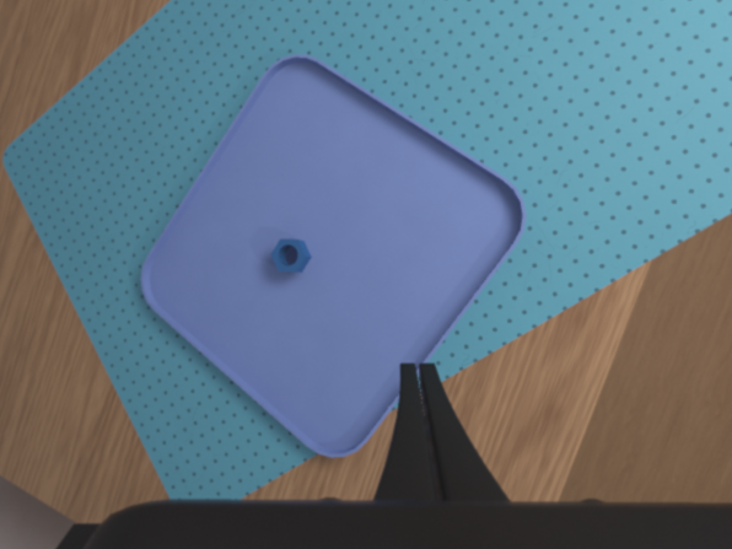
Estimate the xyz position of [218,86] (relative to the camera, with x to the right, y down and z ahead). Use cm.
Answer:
(-13.0, -16.5, 33.7)

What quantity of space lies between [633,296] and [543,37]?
0.644ft

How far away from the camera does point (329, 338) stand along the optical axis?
1.016 feet

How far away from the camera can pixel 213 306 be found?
13.05 inches

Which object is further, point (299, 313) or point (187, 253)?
point (187, 253)

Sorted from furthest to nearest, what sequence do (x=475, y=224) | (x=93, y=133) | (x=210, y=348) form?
(x=93, y=133)
(x=210, y=348)
(x=475, y=224)

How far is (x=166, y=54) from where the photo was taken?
34.8cm

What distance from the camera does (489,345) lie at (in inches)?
11.32

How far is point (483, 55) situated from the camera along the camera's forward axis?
0.290 m

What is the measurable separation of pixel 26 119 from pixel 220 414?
1.154 feet

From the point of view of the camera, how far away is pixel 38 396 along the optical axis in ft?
1.227

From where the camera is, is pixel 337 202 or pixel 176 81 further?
pixel 176 81

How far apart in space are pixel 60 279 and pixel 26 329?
0.065m

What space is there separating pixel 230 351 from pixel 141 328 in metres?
0.092

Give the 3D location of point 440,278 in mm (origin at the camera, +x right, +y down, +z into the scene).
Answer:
(56, 3, 292)

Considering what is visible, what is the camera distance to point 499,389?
287 millimetres

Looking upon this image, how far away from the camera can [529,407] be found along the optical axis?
0.283m
